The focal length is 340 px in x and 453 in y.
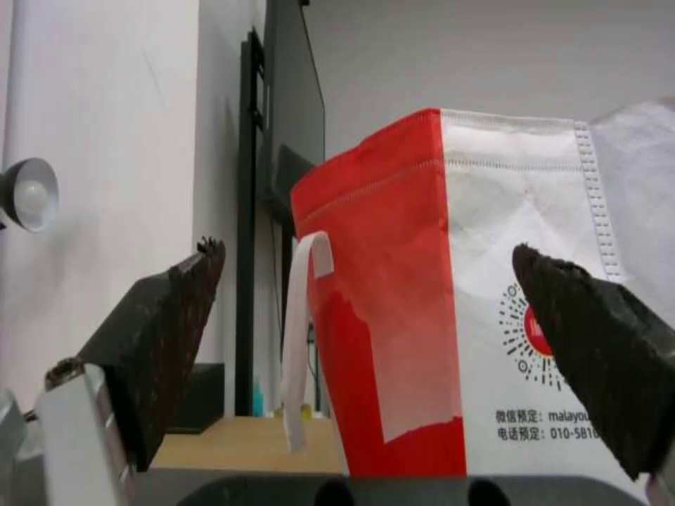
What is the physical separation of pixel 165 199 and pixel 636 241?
940 mm

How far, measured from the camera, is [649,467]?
0.07 meters

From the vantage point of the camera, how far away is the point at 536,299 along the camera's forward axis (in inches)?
4.20

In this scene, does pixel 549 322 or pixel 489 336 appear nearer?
pixel 549 322

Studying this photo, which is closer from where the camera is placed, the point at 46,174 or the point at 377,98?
the point at 46,174

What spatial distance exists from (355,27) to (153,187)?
184.8 centimetres

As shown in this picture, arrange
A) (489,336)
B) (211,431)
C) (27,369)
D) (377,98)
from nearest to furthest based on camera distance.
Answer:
(489,336) → (211,431) → (27,369) → (377,98)

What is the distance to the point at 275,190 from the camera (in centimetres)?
85.2

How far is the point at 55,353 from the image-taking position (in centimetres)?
86.9

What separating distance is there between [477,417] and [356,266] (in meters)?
0.09

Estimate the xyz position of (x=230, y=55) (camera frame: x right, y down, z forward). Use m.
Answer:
(-0.358, -0.494, 1.119)

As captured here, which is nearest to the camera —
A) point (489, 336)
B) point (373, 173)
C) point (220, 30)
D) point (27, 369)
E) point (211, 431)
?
point (489, 336)

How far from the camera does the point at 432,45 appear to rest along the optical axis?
231.2 centimetres

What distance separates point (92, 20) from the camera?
951mm

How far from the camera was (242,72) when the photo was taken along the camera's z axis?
1031 mm

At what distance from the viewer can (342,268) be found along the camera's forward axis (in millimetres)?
220

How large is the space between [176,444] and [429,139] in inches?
27.10

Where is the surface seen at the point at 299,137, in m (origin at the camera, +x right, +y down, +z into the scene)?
(-0.136, -0.303, 1.170)

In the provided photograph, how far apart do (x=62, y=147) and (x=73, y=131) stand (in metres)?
0.04

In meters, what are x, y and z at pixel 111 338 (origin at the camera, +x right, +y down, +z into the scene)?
(-0.049, 0.014, 0.074)

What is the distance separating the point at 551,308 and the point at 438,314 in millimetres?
80

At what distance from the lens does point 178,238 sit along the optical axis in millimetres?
876

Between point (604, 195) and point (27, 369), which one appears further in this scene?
point (27, 369)
